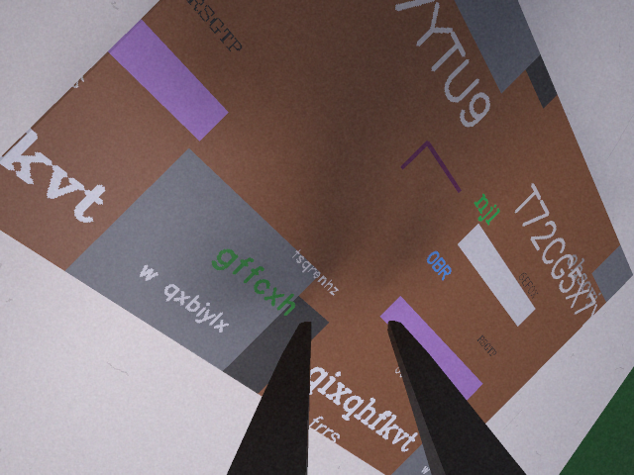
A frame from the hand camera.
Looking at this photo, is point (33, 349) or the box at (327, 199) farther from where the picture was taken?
point (33, 349)
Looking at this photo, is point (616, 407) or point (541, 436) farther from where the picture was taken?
point (616, 407)
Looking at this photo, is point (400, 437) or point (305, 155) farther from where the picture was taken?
point (400, 437)
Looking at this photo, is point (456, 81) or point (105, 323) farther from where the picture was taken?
point (105, 323)
